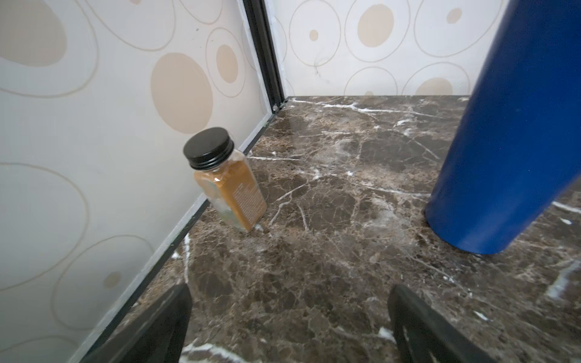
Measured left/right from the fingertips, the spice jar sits 0.056 m to the left.
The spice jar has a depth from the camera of 0.192 m.
